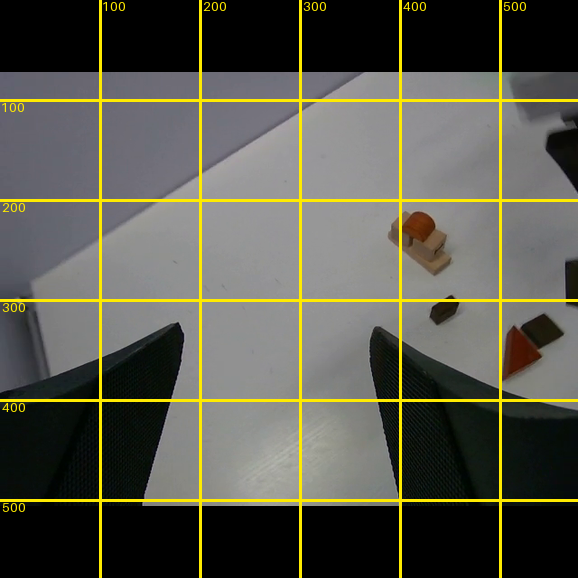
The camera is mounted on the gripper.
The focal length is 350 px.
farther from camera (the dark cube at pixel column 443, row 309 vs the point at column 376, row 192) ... the point at column 376, row 192
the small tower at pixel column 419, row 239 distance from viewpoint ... 0.451 m
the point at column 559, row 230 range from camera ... 0.462 m
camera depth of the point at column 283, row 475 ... 0.399 m
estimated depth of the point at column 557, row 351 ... 0.393 m
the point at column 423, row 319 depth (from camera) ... 0.449 m
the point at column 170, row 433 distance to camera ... 0.455 m
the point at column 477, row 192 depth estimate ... 0.523 m
